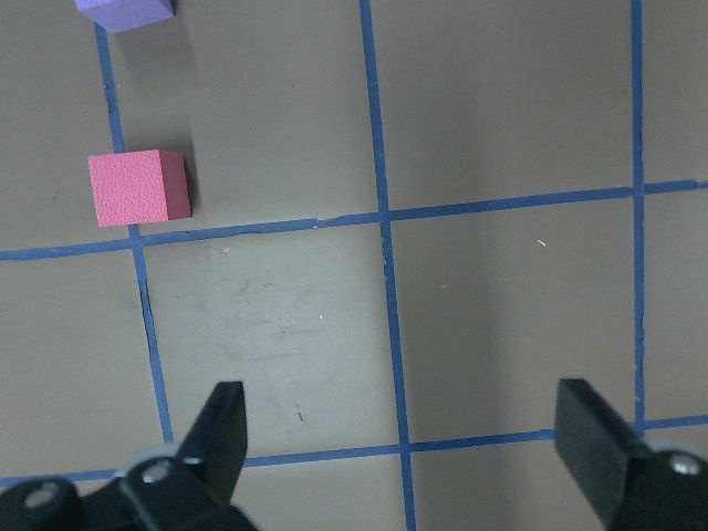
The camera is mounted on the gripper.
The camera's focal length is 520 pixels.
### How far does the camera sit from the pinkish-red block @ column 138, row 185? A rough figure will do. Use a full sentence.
The estimated depth of the pinkish-red block @ column 138, row 185 from the camera is 17 in.

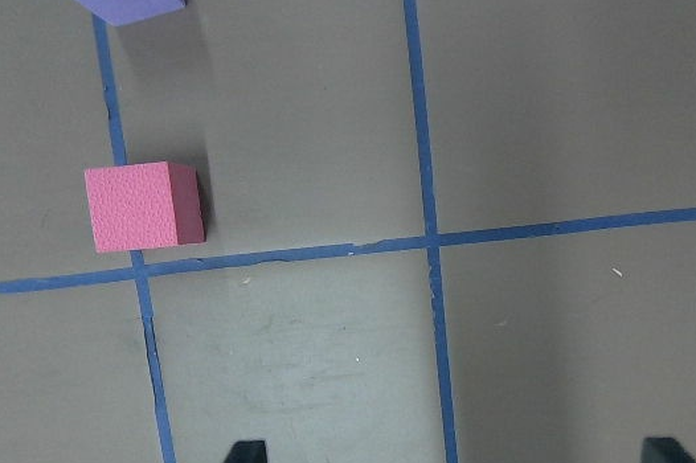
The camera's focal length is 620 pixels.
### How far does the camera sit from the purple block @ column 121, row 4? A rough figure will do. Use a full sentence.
The estimated depth of the purple block @ column 121, row 4 from the camera is 17 in.

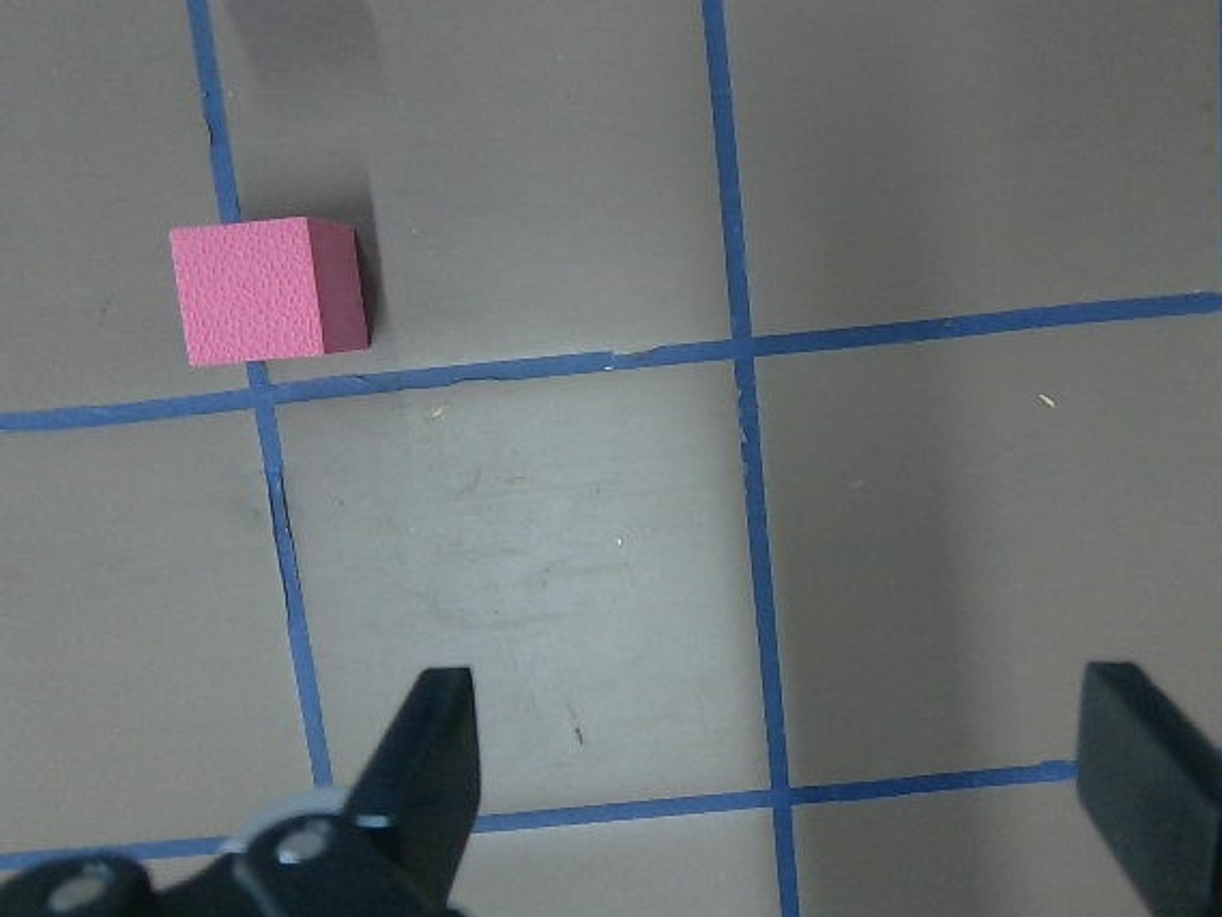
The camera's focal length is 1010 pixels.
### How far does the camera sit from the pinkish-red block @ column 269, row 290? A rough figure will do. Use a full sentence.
The estimated depth of the pinkish-red block @ column 269, row 290 from the camera is 17 in.

